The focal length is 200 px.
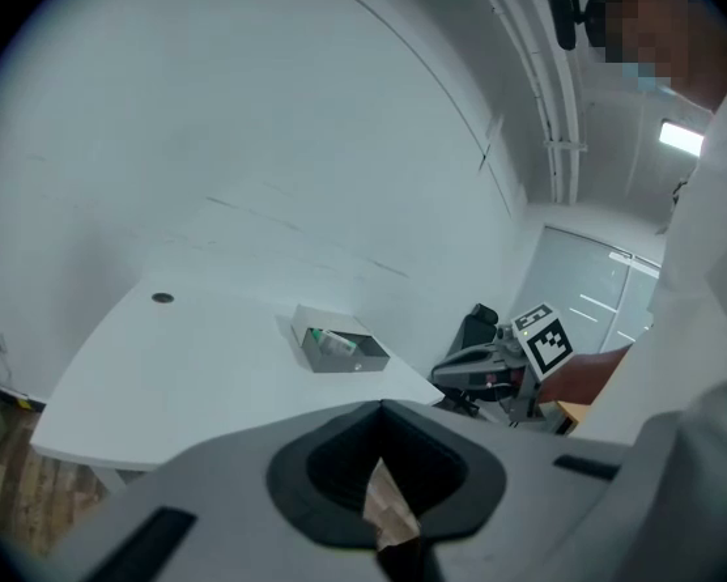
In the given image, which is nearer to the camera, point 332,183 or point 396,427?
point 396,427

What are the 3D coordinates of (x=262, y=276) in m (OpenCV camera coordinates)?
(-0.379, -0.057, 0.702)

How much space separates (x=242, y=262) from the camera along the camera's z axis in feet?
2.127

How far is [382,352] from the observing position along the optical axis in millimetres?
605

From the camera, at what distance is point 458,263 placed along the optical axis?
1.422 meters

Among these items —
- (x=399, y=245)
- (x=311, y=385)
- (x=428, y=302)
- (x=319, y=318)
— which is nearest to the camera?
(x=311, y=385)

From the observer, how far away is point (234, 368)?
357 mm

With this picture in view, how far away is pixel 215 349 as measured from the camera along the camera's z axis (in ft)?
1.240

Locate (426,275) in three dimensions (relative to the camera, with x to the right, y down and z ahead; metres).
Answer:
(0.413, -0.106, 1.248)

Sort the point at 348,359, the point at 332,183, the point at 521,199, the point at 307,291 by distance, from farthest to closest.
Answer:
1. the point at 521,199
2. the point at 307,291
3. the point at 332,183
4. the point at 348,359

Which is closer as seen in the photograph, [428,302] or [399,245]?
[399,245]

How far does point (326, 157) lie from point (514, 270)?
2.404 meters

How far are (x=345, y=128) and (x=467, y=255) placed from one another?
1.258m

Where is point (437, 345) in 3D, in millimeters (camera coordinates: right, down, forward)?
(697, 518, 1737)

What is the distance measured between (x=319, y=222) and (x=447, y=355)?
193.7cm

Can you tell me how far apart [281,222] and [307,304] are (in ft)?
1.149

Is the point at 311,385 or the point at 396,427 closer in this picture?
the point at 396,427

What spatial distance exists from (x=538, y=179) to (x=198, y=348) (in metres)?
3.456

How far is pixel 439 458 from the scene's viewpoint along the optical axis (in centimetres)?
5.6

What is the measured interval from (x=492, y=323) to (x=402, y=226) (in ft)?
5.613

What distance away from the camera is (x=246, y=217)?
2.000 feet

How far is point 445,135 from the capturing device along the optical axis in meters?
0.925

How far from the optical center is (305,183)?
2.218 feet
